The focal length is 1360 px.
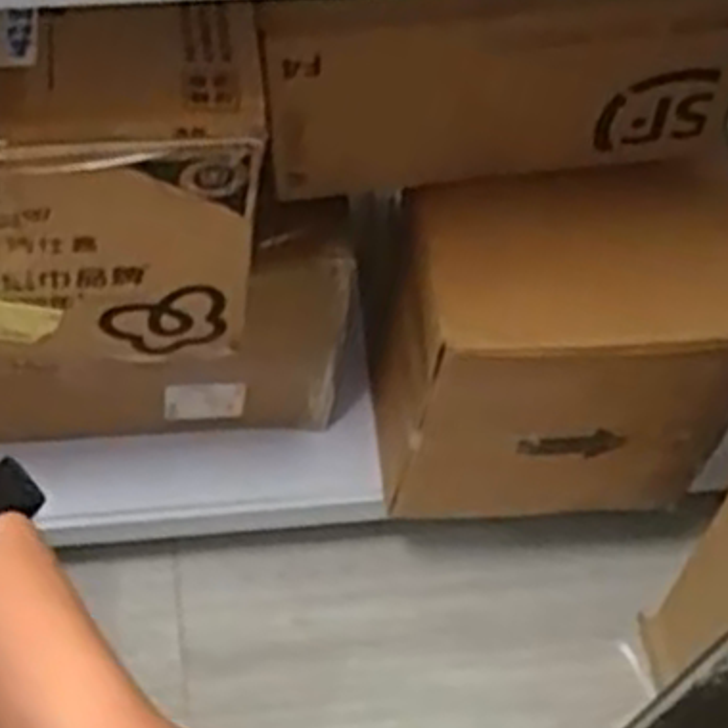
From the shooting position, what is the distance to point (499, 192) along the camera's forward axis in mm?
1181

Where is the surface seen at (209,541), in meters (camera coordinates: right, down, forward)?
(-0.174, 0.200, 1.529)

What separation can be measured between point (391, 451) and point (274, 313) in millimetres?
232

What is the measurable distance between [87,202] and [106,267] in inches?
3.42

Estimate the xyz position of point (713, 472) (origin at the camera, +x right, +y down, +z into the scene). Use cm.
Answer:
(40.1, 12.4, 161.1)

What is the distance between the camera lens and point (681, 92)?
1149 mm

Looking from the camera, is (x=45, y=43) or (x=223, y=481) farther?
(x=223, y=481)

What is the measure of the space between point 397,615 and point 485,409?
1.363ft

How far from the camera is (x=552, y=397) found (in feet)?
4.043

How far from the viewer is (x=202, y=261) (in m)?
1.030

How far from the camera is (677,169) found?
48.38 inches

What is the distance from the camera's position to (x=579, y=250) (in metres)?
1.168

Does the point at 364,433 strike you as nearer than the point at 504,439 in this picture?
No

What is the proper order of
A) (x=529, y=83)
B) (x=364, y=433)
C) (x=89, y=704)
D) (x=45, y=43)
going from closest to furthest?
(x=89, y=704) < (x=45, y=43) < (x=529, y=83) < (x=364, y=433)

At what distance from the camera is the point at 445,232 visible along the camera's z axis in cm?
116.1

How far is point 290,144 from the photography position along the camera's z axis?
1.151 m

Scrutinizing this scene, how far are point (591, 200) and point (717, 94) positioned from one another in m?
0.133

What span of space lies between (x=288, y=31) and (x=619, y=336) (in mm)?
375

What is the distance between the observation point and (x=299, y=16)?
40.07 inches

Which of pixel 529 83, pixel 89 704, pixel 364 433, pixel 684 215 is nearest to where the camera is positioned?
pixel 89 704

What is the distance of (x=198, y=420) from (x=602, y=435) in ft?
1.396

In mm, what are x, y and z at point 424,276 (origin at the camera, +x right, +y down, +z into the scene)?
(51, -75, 1169)

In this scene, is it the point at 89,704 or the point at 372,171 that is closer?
the point at 89,704
